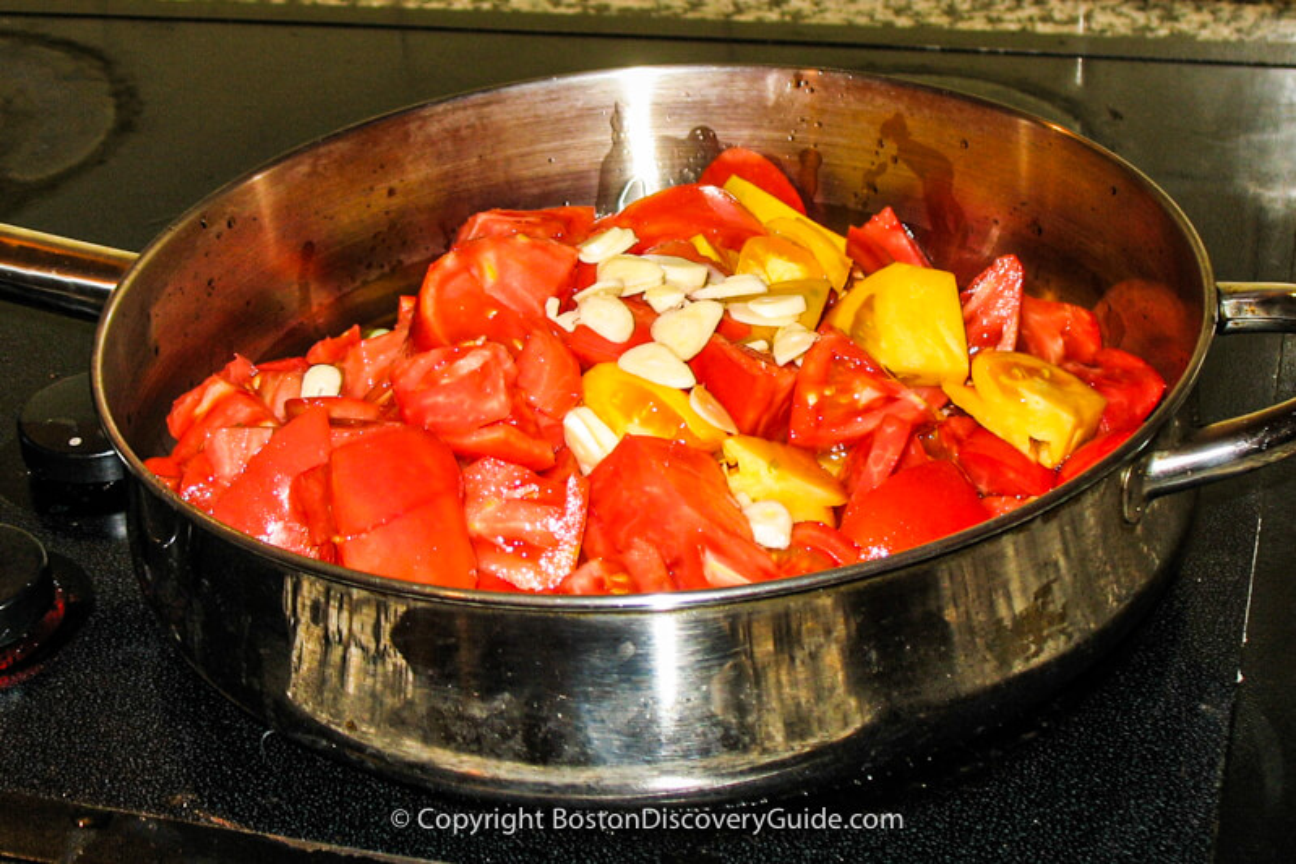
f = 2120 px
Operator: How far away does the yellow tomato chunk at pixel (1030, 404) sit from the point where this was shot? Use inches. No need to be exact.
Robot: 22 inches from the camera.
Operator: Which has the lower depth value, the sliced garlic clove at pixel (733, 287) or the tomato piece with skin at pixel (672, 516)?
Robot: The tomato piece with skin sits closer.
